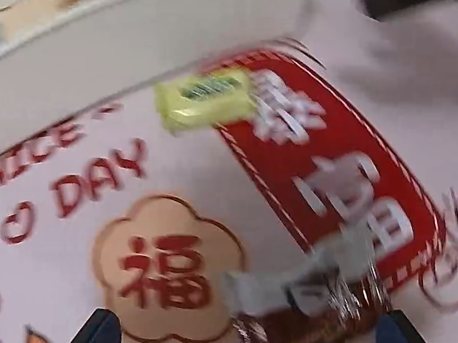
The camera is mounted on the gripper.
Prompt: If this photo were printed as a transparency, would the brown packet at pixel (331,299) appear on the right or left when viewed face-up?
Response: right

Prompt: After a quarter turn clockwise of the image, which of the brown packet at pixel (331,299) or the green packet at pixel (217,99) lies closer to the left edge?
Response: the brown packet

